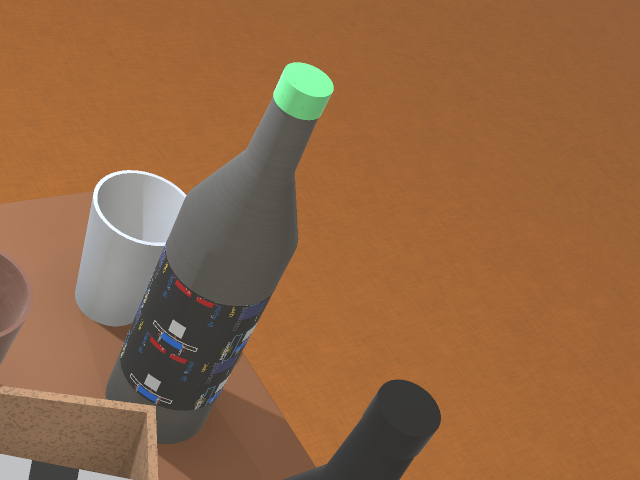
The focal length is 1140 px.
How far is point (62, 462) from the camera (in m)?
0.75
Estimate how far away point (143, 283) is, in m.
0.82
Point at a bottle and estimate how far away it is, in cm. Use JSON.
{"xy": [220, 267], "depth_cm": 68.6}
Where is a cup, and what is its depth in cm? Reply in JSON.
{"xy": [120, 255], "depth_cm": 79.9}
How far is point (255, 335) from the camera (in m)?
1.81
